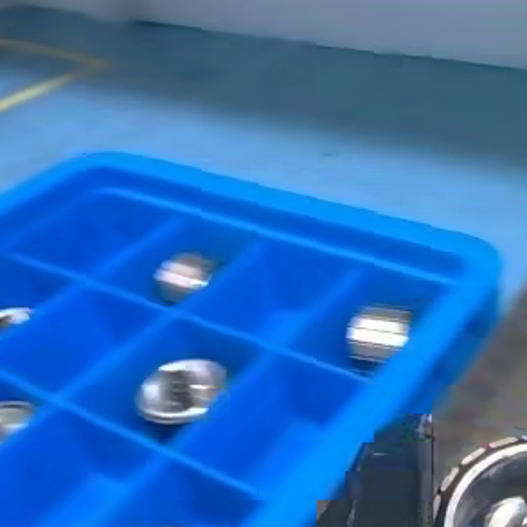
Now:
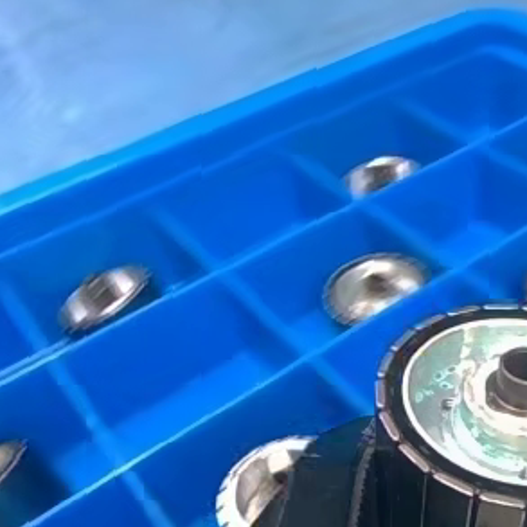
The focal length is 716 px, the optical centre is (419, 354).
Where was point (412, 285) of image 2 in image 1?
[20, 426]
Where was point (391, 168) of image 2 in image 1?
[9, 319]
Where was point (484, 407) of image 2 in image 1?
moved
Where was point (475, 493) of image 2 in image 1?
moved
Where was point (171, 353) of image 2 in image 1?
out of view
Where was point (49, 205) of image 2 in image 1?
out of view
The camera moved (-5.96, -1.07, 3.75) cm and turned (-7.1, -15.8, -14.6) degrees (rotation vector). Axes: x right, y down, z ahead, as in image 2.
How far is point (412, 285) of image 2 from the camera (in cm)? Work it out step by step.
In image 1: (20, 426)
Lens distortion: small
Without the rotation = (20, 426) rotated by (7.1, 15.8, 14.6) degrees = (253, 266)
Disparity in x = 253 − 412 = -159 px
Pixels from centre = 253 − 419 = -166 px
Depth = (focal length × move right − pixels from centre × move ahead) ÷ disparity = (716 × (-5.96) − (-166) × 3.75) ÷ (-159) = (-4267.36 − (-622.5)) ÷ (-159) = -3644.86 ÷ (-159) = 22.9 cm
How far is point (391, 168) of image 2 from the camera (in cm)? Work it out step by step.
In image 1: (9, 319)
Lens distortion: small
Without the rotation = (9, 319) rotated by (7.1, 15.8, 14.6) degrees = (263, 167)
Disparity in x = 263 − 391 = -128 px
Pixels from centre = 263 − 419 = -156 px
Depth = (focal length × move right − pixels from centre × move ahead) ÷ disparity = (716 × (-5.96) − (-156) × 3.75) ÷ (-128) = (-4267.36 − (-585)) ÷ (-128) = -3682.36 ÷ (-128) = 28.8 cm
